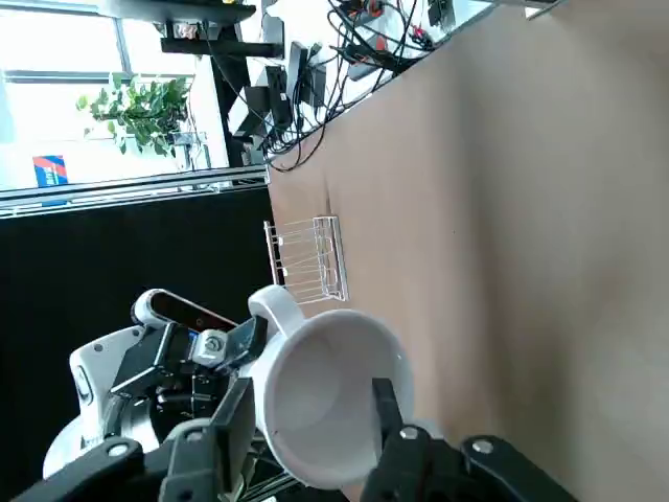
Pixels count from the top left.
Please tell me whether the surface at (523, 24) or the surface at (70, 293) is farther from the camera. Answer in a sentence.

I'd go with the surface at (70, 293).

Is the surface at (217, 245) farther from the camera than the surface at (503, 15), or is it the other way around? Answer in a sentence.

That's the surface at (217, 245).

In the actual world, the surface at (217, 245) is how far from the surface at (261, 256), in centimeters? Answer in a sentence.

The distance is about 16.4 cm.

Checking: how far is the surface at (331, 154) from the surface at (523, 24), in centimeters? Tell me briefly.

approx 57.8 cm

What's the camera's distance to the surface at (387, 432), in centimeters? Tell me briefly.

11.1 cm from the camera.

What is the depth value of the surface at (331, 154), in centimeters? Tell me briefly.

Somewhere near 103.0 cm.

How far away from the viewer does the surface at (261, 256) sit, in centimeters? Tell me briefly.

150.9 cm.

